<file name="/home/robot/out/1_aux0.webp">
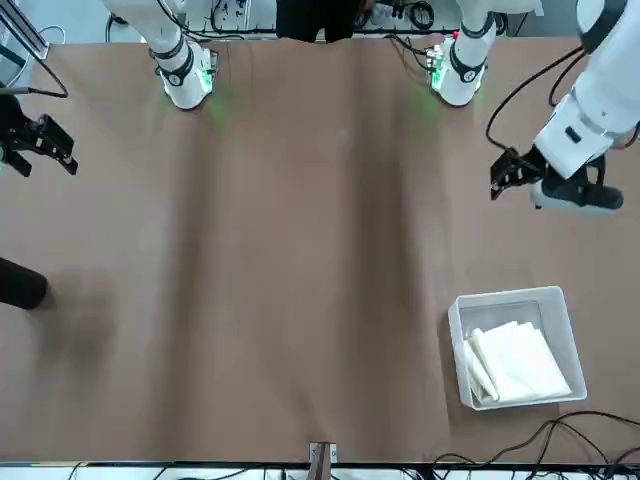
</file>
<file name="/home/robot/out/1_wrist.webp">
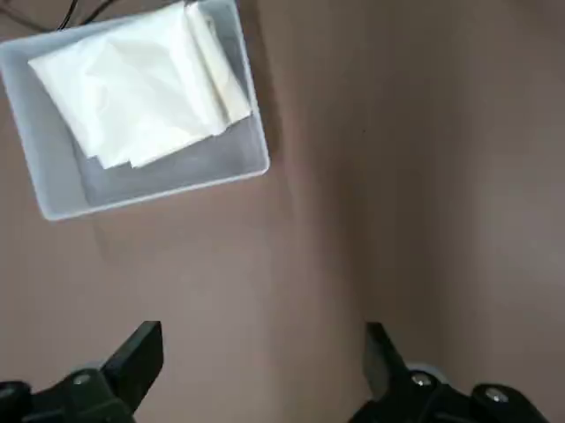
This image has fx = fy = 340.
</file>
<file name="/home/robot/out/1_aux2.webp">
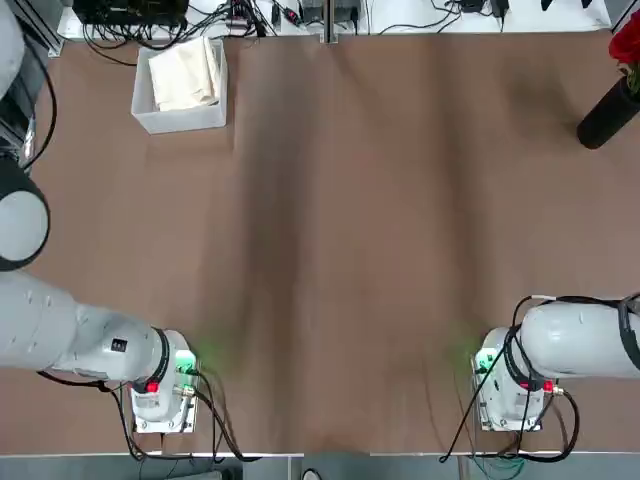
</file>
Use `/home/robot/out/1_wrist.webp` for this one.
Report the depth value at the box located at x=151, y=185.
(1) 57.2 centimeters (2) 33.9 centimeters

1

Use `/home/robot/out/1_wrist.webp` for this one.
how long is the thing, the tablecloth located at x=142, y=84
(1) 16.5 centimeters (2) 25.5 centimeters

2

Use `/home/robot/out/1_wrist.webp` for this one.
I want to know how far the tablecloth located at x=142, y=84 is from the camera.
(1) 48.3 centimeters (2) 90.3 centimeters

1

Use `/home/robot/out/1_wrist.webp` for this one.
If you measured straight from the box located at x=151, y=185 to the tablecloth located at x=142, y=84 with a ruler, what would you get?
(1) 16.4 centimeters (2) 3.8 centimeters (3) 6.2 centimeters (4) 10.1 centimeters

1

